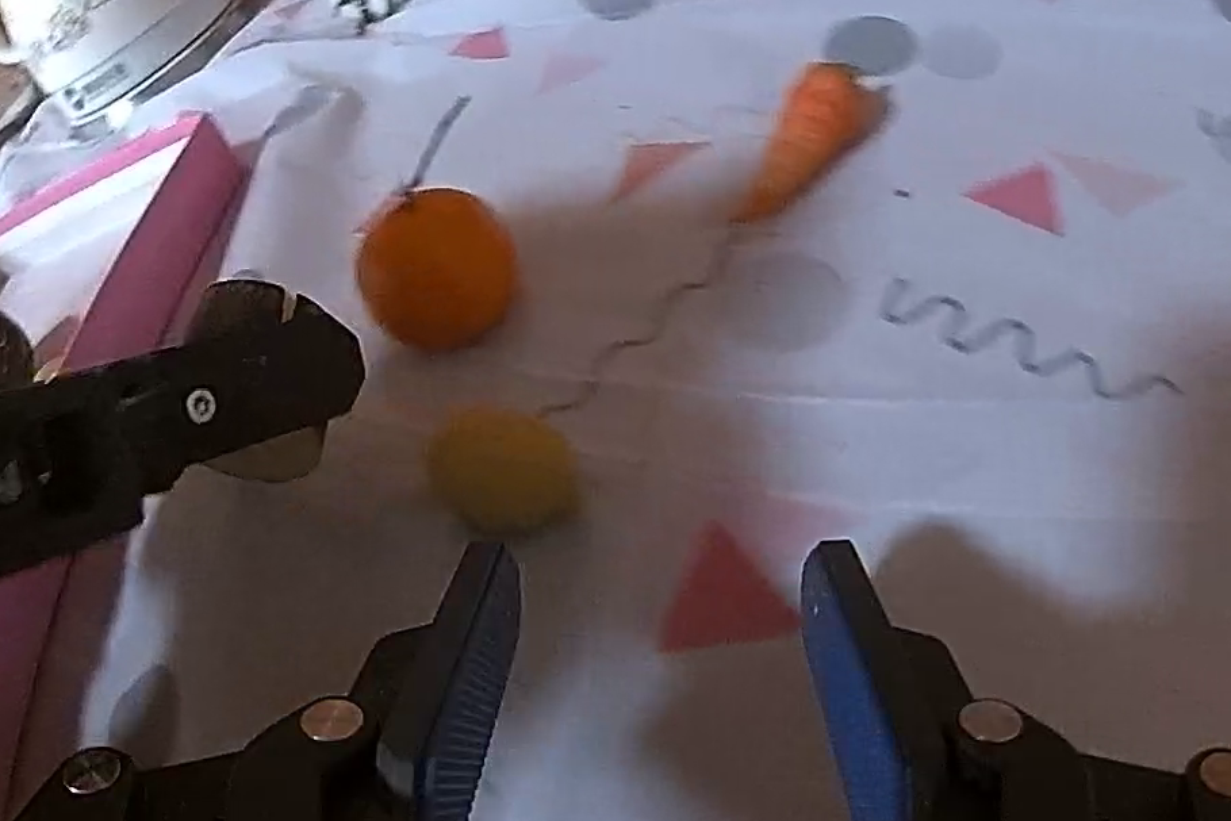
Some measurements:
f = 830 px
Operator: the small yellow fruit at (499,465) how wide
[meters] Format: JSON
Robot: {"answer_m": 0.029}
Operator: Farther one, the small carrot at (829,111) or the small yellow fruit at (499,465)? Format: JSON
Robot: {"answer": "small carrot"}
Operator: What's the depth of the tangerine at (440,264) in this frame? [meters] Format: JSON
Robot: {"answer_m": 0.190}
